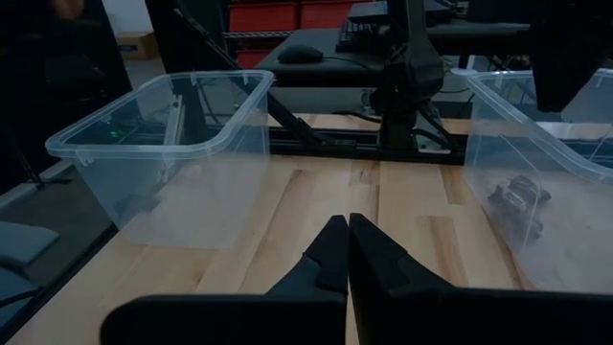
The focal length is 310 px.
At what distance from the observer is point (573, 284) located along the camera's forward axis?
0.916ft

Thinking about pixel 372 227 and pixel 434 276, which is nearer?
pixel 434 276

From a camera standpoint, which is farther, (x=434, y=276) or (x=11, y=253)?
(x=11, y=253)

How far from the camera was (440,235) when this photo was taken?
1.226 ft

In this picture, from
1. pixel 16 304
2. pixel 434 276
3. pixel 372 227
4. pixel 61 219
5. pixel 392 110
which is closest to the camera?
pixel 434 276

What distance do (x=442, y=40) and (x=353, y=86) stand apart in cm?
22.7

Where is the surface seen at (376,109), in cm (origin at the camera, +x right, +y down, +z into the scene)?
(10.7, -10.2, 49.1)

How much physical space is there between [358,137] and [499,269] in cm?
30.9

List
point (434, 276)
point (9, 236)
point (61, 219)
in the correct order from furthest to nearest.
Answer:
1. point (61, 219)
2. point (9, 236)
3. point (434, 276)

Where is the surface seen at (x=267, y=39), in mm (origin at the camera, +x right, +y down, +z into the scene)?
(-319, -1034, 2387)

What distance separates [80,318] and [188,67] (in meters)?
0.377

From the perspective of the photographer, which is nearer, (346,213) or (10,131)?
(346,213)

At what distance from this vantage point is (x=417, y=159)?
1.662 feet

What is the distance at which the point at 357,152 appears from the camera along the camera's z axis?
525 mm

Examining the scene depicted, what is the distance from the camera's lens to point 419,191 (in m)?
0.447

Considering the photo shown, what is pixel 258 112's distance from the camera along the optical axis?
1.377 ft

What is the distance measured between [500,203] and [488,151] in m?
0.064

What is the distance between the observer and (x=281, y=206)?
1.428 ft

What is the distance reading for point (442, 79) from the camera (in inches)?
17.31

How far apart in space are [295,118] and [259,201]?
16.2 centimetres

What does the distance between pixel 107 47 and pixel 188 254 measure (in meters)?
2.677

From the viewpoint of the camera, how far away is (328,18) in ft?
7.568

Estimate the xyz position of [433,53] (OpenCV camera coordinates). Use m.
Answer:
(0.173, -0.168, 0.430)
